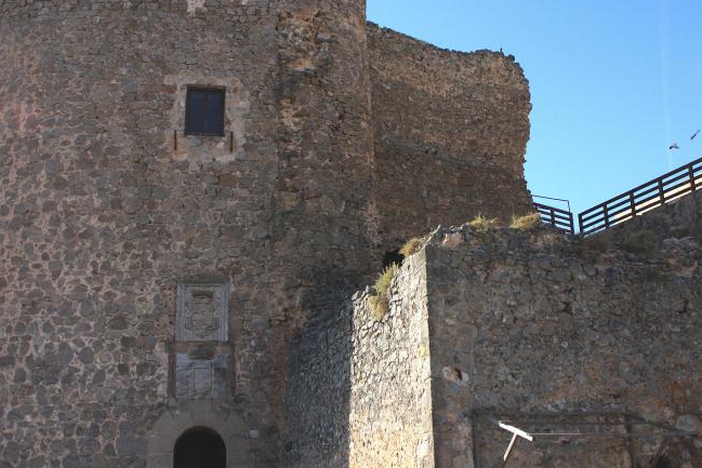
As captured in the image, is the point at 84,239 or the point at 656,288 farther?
the point at 84,239

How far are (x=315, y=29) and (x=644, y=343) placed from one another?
7932 mm

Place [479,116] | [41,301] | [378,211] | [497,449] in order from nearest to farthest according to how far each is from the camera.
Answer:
[497,449], [41,301], [378,211], [479,116]

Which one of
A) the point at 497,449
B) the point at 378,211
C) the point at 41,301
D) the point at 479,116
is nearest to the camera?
the point at 497,449

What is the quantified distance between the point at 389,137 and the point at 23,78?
7.03 meters

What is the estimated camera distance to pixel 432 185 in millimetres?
19535

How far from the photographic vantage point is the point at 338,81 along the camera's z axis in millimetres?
16233

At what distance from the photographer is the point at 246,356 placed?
14.4 metres

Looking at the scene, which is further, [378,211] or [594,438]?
[378,211]

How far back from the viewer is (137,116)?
15221 millimetres

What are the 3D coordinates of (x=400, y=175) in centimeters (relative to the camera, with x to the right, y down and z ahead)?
(97, -114, 1915)

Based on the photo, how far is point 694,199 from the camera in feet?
54.4

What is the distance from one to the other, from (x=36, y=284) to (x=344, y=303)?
4502mm

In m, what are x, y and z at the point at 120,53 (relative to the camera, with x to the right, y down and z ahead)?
(-3.55, -2.79, 15.43)

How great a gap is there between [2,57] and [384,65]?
24.2 feet

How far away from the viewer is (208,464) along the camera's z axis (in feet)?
49.8

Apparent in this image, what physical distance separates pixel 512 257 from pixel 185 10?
766 cm

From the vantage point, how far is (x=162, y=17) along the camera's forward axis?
1567 cm

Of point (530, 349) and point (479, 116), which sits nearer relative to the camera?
point (530, 349)

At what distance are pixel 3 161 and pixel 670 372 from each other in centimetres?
1008

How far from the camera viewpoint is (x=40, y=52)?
15.6 meters

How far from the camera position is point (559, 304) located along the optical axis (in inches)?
427

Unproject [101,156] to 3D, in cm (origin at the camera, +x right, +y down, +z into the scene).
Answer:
(-373, -117, 1498)
